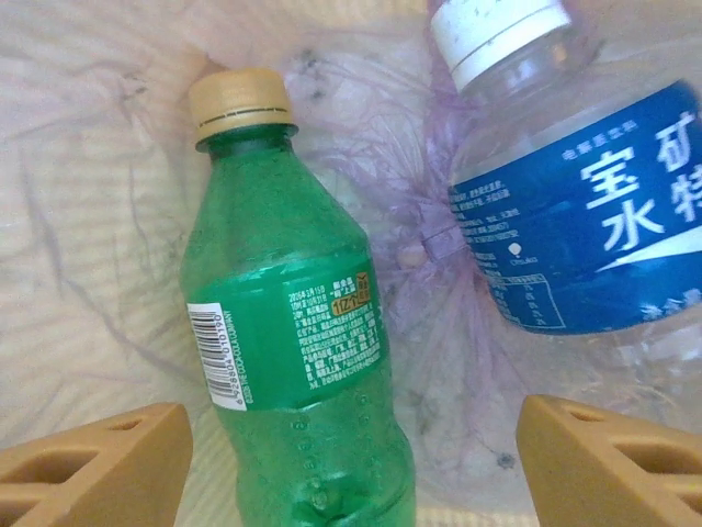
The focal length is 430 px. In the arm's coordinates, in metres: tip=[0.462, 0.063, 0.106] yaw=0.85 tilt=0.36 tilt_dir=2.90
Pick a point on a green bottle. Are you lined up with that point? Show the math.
Green bottle: pixel (291, 362)
Where the gripper would land: (385, 316)
Gap right in the image ≈ -0.021 m
Gap up in the image ≈ 0.001 m
Image right, in the arm's axes = (cos(yaw), sin(yaw)) = (cos(0.85), sin(0.85)) = (0.660, 0.751)
Image up, in the arm's axes = (-sin(yaw), cos(yaw)) = (-0.751, 0.660)
Move = gap right × image right + gap up × image up = -0.021 × (0.660, 0.751) + 0.001 × (-0.751, 0.660) = (-0.015, -0.015) m
Target = tip + move = (0.462, 0.063) + (-0.015, -0.015) = (0.447, 0.048) m
Distance to move = √((-0.015)² + (-0.015)²) = 0.021 m
Lined up (within 0.02 m)? 0.021 ≥ 0.02, so no
